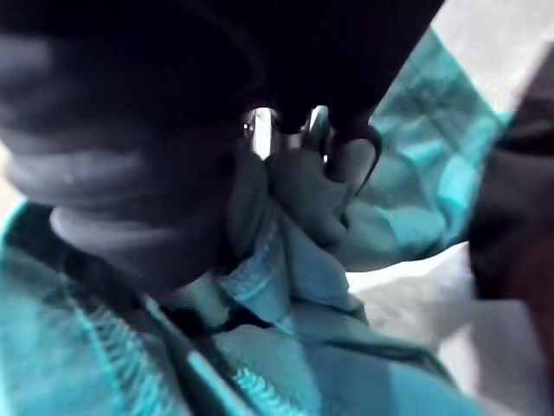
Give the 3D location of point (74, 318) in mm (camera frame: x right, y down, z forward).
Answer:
(-47, 23, 63)

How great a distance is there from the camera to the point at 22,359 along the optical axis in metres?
0.054

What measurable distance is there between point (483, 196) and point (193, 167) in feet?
0.539

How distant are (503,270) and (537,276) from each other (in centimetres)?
1.9

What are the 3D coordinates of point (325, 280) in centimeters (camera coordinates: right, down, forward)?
(1.7, 1.9, 8.3)

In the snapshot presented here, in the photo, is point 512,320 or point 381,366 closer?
point 381,366

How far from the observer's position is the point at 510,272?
0.132m

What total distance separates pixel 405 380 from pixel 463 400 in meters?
0.017

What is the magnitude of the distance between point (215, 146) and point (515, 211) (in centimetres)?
15.7

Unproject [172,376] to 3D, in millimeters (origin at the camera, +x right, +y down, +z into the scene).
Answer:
(-24, 38, 64)

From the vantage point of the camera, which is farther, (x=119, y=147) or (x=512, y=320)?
(x=512, y=320)

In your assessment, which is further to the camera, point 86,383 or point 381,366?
point 381,366

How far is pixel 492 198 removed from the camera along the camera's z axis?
14.2 centimetres

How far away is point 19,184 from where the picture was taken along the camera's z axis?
0.158 ft

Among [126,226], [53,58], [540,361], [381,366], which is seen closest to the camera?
[53,58]

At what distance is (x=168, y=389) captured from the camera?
61mm

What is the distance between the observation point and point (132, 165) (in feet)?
0.147

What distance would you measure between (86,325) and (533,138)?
20.2 centimetres

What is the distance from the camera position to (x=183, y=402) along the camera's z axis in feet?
0.207

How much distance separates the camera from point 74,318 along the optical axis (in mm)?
63

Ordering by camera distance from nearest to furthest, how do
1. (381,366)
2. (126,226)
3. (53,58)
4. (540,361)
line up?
(53,58)
(126,226)
(381,366)
(540,361)

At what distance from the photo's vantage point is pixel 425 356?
0.084 metres
